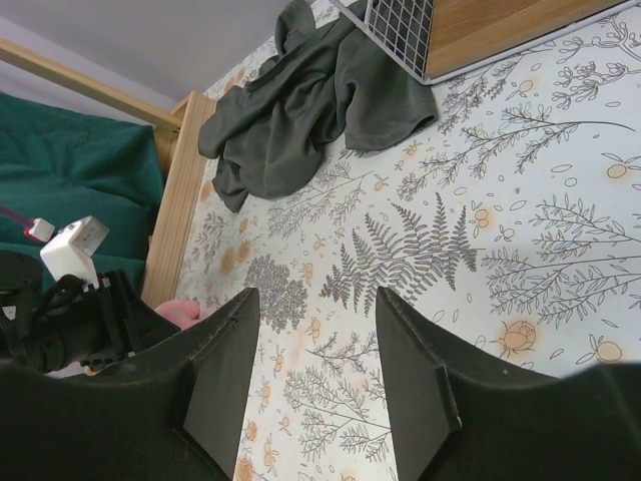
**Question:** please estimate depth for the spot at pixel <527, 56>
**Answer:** About 10.7in.

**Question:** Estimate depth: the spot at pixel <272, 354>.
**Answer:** Estimated at 15.9in.

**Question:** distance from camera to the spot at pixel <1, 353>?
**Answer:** Roughly 12.2in from the viewpoint.

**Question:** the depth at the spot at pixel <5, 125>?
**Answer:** That's 25.1in.

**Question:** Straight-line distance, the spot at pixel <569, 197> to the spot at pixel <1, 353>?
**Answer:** About 16.7in apart.

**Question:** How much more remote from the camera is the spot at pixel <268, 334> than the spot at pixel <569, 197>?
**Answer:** It's 7.5in farther away.

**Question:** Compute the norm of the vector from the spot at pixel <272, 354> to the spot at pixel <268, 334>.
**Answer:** Roughly 0.9in.

